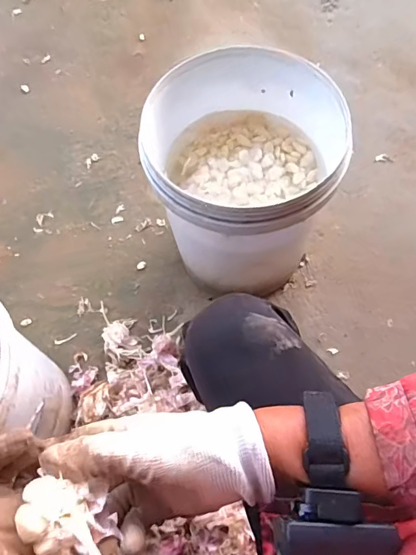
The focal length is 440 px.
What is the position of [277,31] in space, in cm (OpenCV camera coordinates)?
(21.4, -75.5, 138.5)

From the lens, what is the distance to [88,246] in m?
1.029

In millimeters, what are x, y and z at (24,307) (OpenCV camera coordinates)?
(-397, 65, 967)

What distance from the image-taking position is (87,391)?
34.36 inches

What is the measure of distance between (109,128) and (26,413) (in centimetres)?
81.9

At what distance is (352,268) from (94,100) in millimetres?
820

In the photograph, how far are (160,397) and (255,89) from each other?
1.917 ft

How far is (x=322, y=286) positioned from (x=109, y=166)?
1.991 feet

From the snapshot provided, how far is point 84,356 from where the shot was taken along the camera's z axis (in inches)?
35.95

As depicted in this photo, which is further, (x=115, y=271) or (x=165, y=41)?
(x=165, y=41)

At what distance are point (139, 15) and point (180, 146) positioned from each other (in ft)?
2.455

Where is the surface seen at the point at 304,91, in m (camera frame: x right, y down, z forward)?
(0.164, -0.316, 0.763)

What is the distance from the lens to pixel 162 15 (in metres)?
1.383

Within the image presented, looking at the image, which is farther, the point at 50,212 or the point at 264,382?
the point at 50,212

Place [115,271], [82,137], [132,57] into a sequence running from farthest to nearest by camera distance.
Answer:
[132,57], [82,137], [115,271]

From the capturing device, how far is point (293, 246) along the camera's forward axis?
0.986 metres

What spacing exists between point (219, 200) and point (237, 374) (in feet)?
1.553

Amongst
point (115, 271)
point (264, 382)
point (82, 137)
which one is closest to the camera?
point (264, 382)

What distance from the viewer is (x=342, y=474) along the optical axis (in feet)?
0.886

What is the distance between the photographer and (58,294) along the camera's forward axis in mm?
983

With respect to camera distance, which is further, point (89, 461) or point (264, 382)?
point (264, 382)

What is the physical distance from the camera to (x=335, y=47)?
132.3 centimetres

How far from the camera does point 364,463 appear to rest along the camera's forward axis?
26.6 cm
